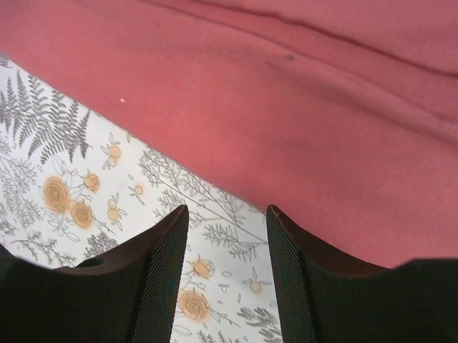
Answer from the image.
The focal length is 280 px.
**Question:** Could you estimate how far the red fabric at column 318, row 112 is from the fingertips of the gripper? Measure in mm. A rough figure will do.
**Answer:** 95 mm

